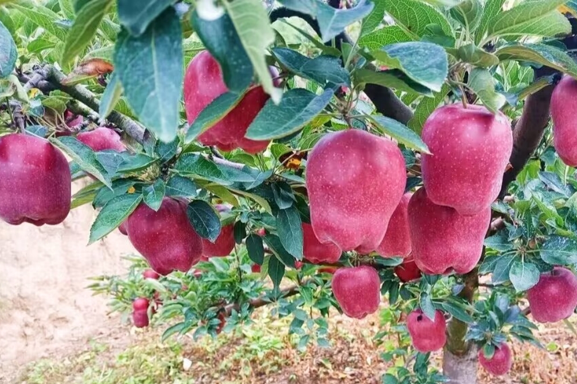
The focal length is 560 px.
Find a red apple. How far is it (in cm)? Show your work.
Location: (354, 188)
Edges: (348, 250), (360, 130)
Apparent span = √((360 - 348)² + (250 - 130)²) = 121 px
Physical span ≈ 10.3 cm
Distance = focal length · physical span / apparent span = 560 · 10.3 / 121 = 47.7 cm
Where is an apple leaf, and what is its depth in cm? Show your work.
Location: (154, 73)
Edges: (152, 23), (158, 138)
Apparent span = √((158 - 152)² + (138 - 23)²) = 115 px
Physical span ≈ 6.3 cm
Distance = focal length · physical span / apparent span = 560 · 6.3 / 115 = 30.7 cm
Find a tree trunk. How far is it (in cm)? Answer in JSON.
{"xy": [460, 381], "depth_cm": 144.3}
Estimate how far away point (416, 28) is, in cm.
47.9
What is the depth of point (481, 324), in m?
1.32
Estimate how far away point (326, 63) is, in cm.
43.4
